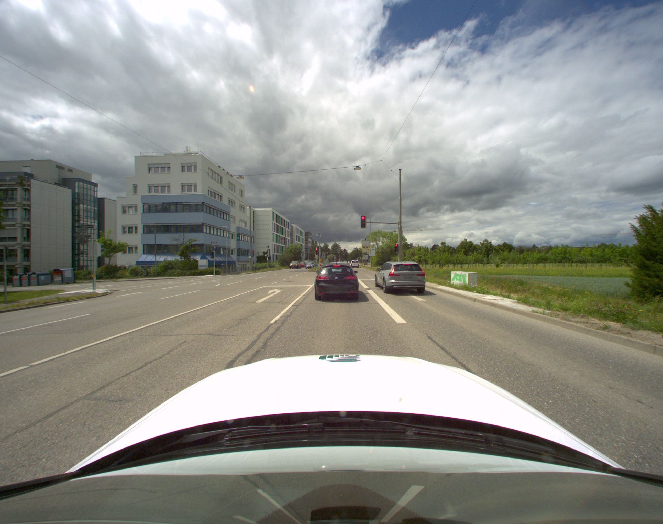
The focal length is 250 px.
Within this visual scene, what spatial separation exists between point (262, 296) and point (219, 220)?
44632mm

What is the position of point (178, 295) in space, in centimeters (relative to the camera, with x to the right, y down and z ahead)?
(-760, 169, 1194)

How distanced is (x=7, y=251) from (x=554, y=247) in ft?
292

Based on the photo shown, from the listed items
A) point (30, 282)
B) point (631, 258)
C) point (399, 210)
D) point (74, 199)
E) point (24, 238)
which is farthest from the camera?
point (74, 199)

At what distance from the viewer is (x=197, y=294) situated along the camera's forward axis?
12082 mm

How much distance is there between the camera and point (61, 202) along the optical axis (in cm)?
4860

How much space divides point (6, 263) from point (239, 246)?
46.3 meters

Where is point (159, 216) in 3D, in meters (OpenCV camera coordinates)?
(-31.40, -7.77, 44.03)

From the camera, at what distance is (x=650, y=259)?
13002 millimetres

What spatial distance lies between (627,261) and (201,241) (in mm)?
49786

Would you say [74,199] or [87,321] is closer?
[87,321]

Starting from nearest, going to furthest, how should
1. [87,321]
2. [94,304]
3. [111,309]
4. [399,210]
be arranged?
[87,321] → [111,309] → [94,304] → [399,210]

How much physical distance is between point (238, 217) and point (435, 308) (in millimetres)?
59955

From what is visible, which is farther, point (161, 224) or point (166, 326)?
point (161, 224)

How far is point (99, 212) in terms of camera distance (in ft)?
187

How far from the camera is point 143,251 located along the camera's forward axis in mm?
44383

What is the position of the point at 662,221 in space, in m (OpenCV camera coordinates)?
(16.35, -1.92, 12.44)

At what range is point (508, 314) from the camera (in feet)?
21.8

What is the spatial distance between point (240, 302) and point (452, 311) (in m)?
7.44

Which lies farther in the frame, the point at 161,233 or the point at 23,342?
the point at 161,233

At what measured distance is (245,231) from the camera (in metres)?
61.8

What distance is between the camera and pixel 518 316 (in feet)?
21.2

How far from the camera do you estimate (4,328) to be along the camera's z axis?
250 inches
